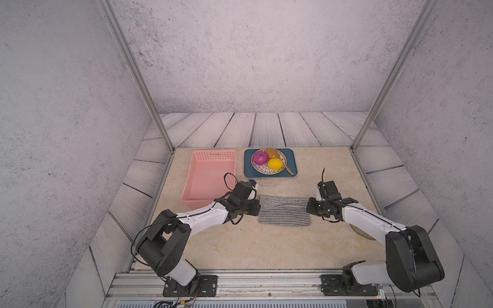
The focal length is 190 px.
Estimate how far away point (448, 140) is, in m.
0.670
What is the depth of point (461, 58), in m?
0.627
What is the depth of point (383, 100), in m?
0.988
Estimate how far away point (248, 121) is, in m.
1.119
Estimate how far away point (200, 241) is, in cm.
86.3
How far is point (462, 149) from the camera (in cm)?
62.4
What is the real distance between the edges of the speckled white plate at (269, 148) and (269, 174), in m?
0.160
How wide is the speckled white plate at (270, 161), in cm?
18.7
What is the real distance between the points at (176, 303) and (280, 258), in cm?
42.3
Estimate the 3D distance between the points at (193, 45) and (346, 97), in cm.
78.1
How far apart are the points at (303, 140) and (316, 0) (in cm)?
69.8
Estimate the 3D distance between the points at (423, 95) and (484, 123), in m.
0.258
